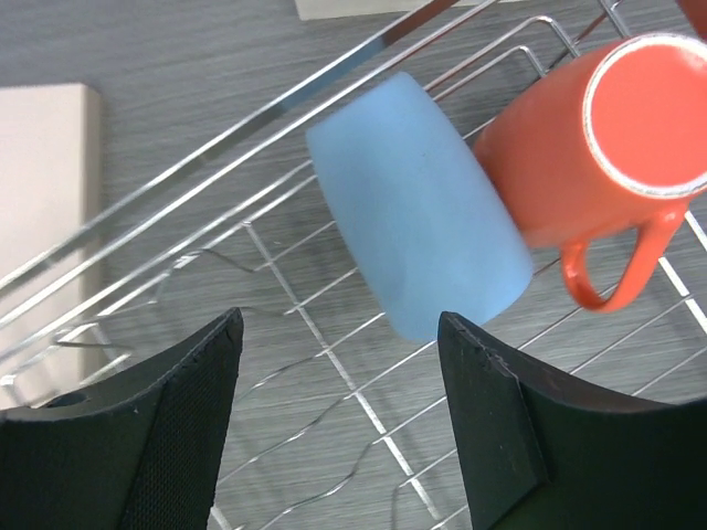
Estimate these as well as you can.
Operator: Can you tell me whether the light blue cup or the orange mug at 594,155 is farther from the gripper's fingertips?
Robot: orange mug
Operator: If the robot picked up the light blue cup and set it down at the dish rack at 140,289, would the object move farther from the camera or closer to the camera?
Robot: farther
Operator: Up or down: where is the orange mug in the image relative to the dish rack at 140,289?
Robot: up
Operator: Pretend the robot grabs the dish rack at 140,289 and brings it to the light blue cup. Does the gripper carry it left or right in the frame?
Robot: right
